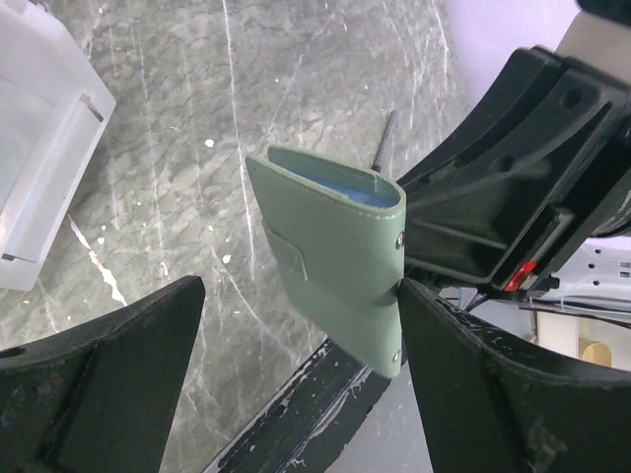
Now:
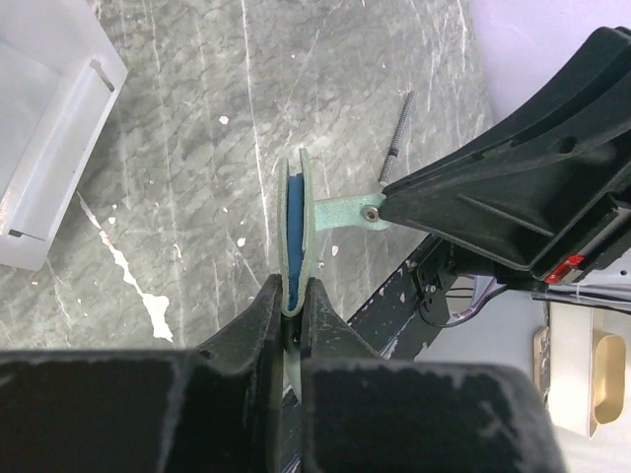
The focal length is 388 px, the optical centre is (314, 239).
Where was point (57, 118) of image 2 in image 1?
[49, 149]
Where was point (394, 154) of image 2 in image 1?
[377, 170]
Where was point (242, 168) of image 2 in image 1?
[227, 188]
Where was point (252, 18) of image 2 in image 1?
[237, 46]
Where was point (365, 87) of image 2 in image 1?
[348, 107]
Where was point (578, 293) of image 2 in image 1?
[562, 302]
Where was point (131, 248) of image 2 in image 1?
[119, 267]
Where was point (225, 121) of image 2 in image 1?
[210, 144]
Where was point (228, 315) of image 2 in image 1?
[213, 329]
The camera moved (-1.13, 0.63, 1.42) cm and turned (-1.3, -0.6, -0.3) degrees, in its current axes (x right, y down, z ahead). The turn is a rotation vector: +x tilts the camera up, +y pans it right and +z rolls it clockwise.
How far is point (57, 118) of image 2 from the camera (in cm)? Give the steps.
In image 1: (49, 149)
Lens distortion: small
With the camera's turn undone = (49, 149) rotated by (1.3, 0.6, 0.3) degrees = (54, 139)
Disparity in y = 139 − 118 = 21 px
Pixels from centre = 139 − 239 = -100 px
Depth = (focal length × move down − pixels from centre × move ahead) / disparity = (388 × 0.63 − (-100) × 1.42) / 21 = (244.44 − (-142)) / 21 = 386.44 / 21 = 18.4 cm
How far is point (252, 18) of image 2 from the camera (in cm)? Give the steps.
In image 1: (237, 46)
Lens distortion: small
With the camera's turn undone = (237, 46) rotated by (1.3, 0.6, 0.3) degrees = (241, 35)
Disparity in y = 35 − 18 = 17 px
Pixels from centre = 35 − 239 = -204 px
Depth = (focal length × move down − pixels from centre × move ahead) / disparity = (388 × 0.63 − (-204) × 1.42) / 17 = (244.44 − (-289.68)) / 17 = 534.12 / 17 = 31.4 cm
